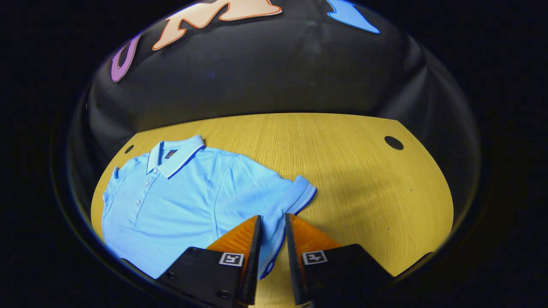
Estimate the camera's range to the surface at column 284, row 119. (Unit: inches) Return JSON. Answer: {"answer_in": 13}
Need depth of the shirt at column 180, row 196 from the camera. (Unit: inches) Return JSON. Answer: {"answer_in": 7}
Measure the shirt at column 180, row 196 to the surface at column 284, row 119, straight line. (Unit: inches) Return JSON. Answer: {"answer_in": 12}
